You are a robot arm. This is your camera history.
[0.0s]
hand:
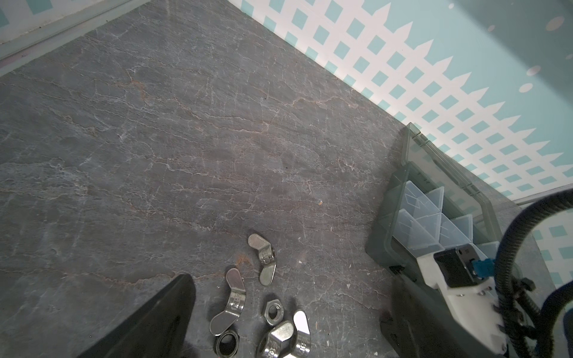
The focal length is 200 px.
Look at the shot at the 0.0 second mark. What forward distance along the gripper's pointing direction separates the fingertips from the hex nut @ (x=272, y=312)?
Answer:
Approximately 71 millimetres
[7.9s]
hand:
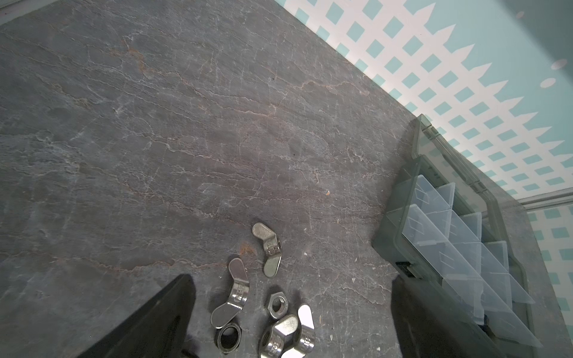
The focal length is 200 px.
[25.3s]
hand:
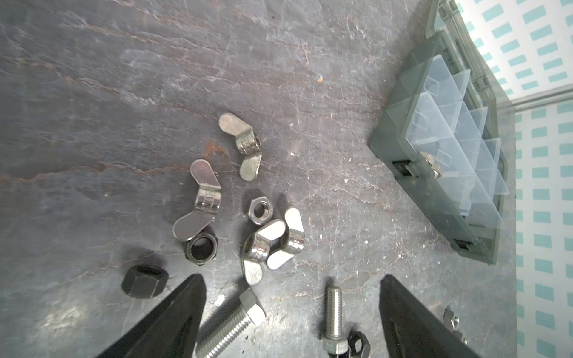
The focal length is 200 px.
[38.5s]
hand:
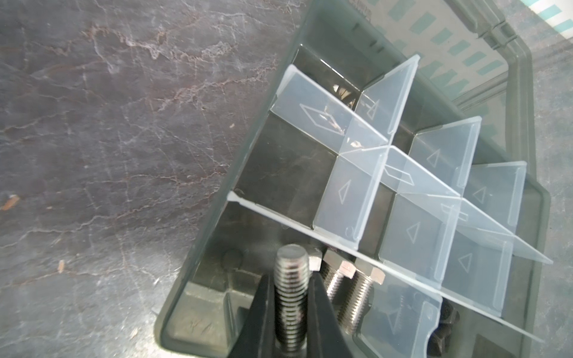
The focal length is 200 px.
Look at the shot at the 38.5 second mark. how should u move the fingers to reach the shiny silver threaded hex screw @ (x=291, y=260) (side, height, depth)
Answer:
1 millimetre right, 20 millimetres up and 2 millimetres back
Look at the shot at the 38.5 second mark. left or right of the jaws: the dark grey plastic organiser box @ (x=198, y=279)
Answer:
Left
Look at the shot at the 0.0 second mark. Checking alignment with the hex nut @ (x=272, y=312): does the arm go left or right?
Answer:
Left
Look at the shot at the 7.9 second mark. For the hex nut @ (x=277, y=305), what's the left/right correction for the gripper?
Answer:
12 millimetres left
